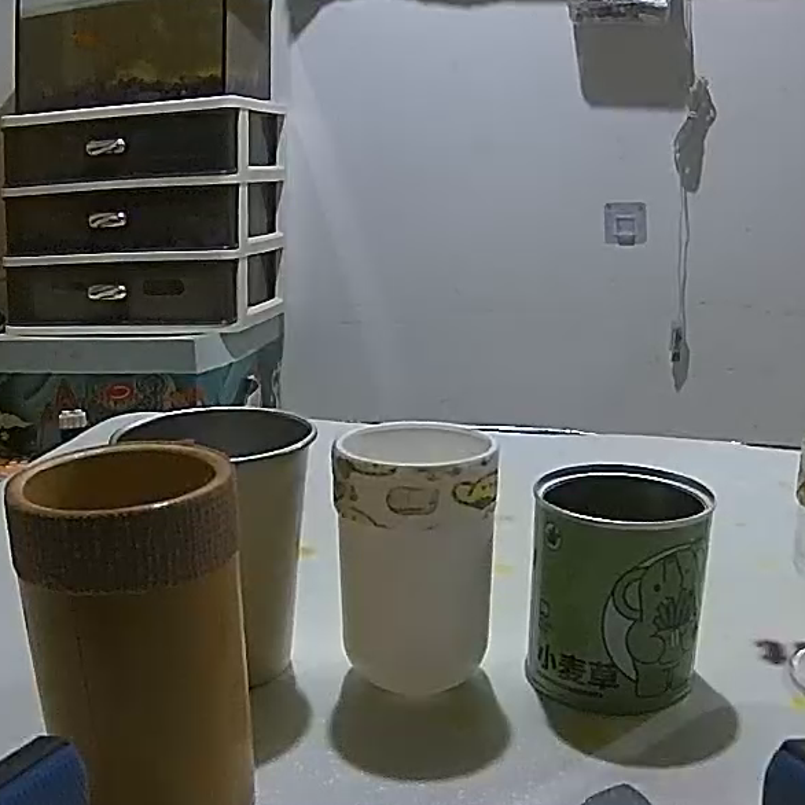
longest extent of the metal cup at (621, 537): 10.4cm
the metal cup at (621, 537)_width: 6.6cm
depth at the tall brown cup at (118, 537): 27.1cm
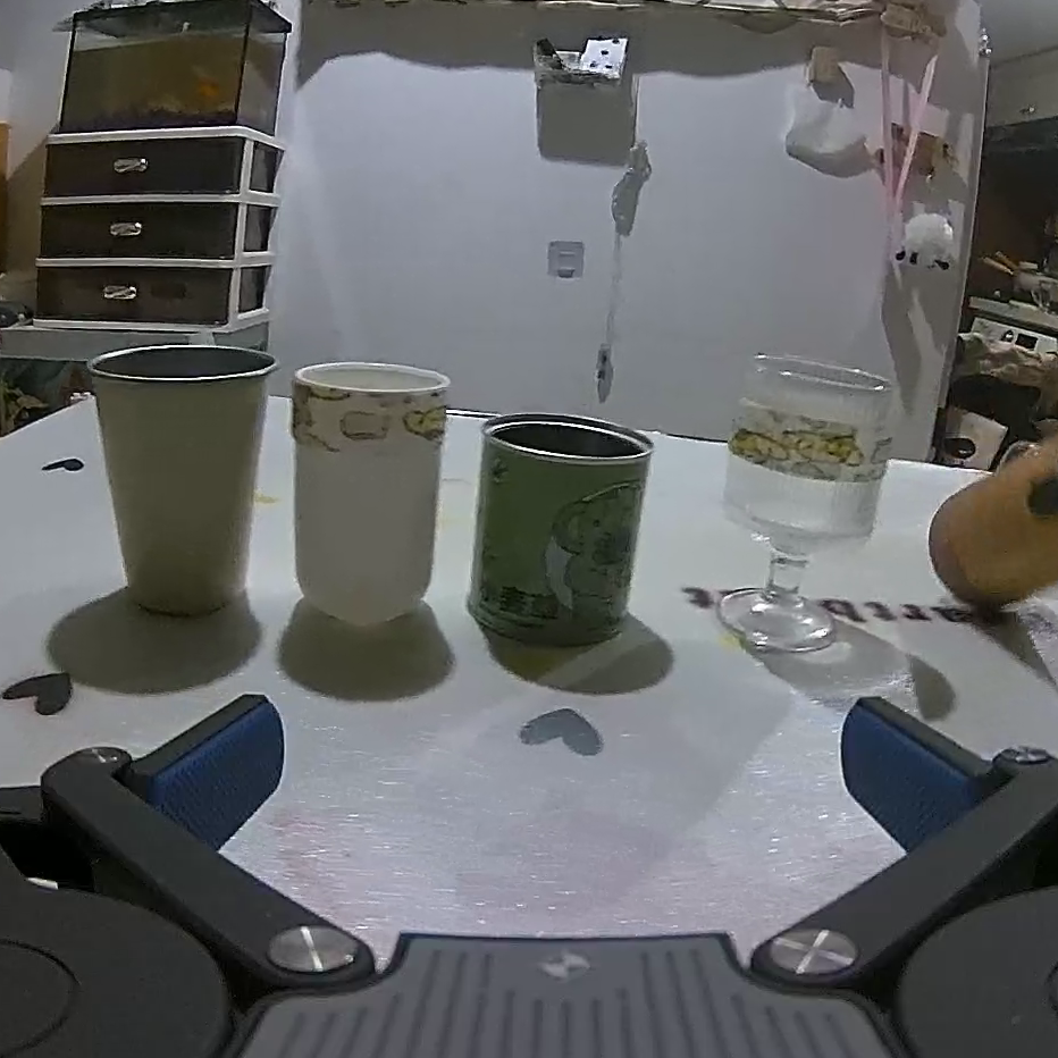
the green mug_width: 6.6cm
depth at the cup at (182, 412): 29.5cm
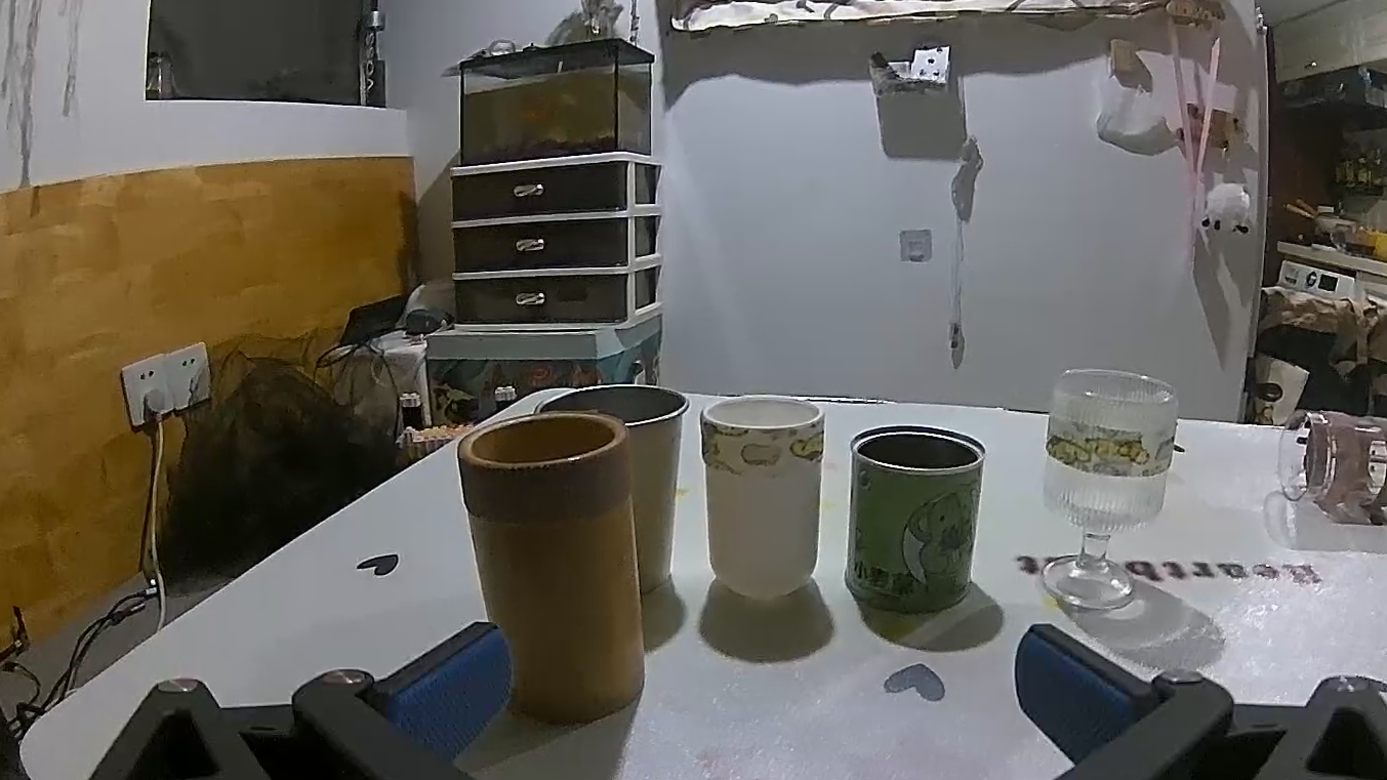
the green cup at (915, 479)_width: 6.6cm
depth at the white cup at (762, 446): 37.1cm
